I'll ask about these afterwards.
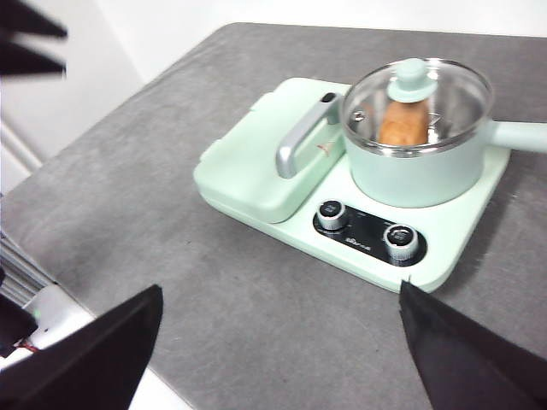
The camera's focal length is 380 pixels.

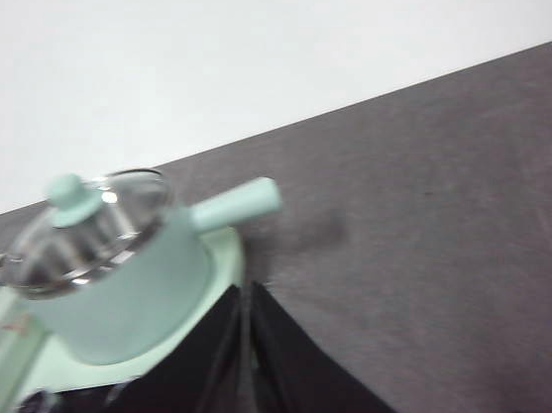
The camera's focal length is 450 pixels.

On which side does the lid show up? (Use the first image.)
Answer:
right
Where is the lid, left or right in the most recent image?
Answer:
left
